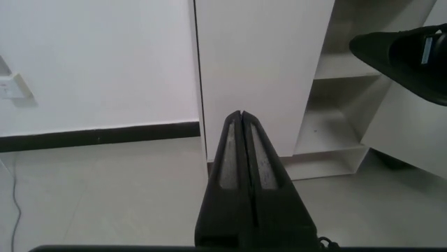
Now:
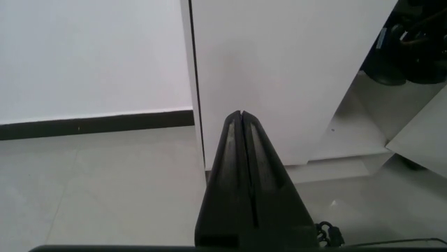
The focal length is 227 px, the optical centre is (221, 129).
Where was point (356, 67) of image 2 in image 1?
[314, 66]
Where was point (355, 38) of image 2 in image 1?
[308, 45]
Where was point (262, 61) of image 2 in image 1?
[246, 62]
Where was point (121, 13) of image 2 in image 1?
[142, 42]
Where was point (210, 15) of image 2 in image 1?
[209, 31]
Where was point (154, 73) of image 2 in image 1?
[164, 88]
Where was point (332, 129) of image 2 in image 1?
[315, 130]
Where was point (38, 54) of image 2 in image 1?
[75, 74]
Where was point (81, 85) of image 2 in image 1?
[105, 99]
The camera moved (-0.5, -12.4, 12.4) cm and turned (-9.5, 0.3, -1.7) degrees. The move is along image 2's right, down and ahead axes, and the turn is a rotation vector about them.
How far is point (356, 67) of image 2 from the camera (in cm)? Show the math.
Match in image 1: (314, 66)
Lens distortion: small
Without the rotation = (314, 66) rotated by (9.5, -0.3, 1.7) degrees = (321, 26)
Disparity in y = 26 - 67 = -41 px
Pixels from centre = 26 - 129 = -103 px
Depth = (focal length × move down - pixels from centre × move ahead) / disparity = (227 × (-12.4) - (-103) × 12.4) / (-41) = (-2814.8 - (-1277.2)) / (-41) = -1537.6 / (-41) = 37.5 cm
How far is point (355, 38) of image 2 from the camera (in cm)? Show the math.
Match in image 1: (308, 45)
Lens distortion: small
Without the rotation = (308, 45) rotated by (9.5, -0.3, 1.7) degrees = (317, 2)
Disparity in x = 317 - 355 = -38 px
Pixels from centre = 317 - 221 = 96 px
Depth = (focal length × move right - pixels from centre × move ahead) / disparity = (227 × (-0.5) - 96 × 12.4) / (-38) = (-113.5 - 1190.4) / (-38) = -1303.9 / (-38) = 34.3 cm
